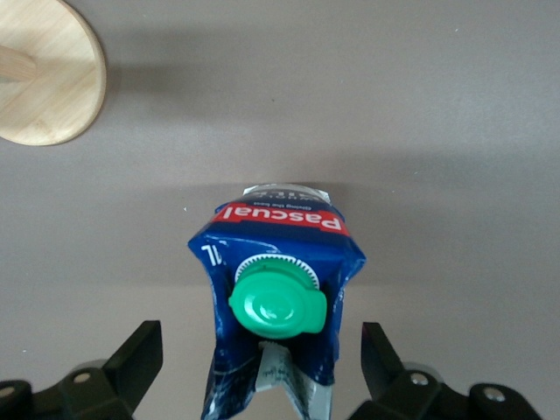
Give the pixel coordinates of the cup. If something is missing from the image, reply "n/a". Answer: n/a
